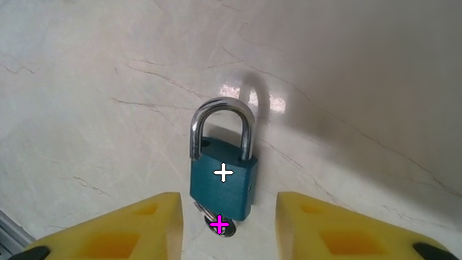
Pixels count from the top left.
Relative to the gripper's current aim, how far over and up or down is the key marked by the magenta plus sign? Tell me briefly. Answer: Roughly 0.3 centimetres to the left and 3.6 centimetres down.
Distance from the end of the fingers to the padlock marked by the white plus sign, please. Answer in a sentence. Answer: I estimate 2.5 centimetres.
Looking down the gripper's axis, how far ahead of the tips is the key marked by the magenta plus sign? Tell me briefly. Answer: 2.6 centimetres.
